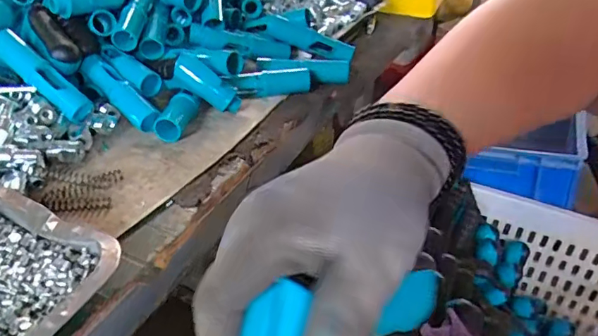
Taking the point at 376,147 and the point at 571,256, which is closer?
the point at 376,147

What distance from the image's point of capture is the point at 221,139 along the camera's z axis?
1.726 feet

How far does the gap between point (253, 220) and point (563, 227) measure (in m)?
0.875

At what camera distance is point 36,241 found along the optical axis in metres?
0.352

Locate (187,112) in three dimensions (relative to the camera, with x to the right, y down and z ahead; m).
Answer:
(-0.124, -0.062, 0.524)

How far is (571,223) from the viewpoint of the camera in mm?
897

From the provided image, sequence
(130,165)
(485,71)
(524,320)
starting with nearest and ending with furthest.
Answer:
(485,71) < (130,165) < (524,320)

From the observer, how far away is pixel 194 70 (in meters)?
0.543

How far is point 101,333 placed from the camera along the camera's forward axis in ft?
1.208

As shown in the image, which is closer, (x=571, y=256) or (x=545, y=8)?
(x=545, y=8)

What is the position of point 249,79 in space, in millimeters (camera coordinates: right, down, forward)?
(-62, -111, 592)

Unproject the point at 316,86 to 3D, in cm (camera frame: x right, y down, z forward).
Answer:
(2.4, -10.8, 63.4)

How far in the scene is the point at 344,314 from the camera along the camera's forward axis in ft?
0.574

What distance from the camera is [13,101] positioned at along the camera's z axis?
1.663 feet

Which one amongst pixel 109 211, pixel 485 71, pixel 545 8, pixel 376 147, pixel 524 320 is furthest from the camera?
pixel 524 320

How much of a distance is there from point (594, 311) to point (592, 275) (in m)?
0.083

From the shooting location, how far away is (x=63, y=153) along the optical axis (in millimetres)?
466

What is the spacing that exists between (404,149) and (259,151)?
30.5 centimetres

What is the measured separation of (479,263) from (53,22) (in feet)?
2.396

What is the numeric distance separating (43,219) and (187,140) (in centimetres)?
18.7

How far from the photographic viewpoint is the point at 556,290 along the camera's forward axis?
966 mm

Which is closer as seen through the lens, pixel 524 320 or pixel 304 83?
pixel 304 83

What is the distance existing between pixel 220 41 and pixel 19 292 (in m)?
0.435
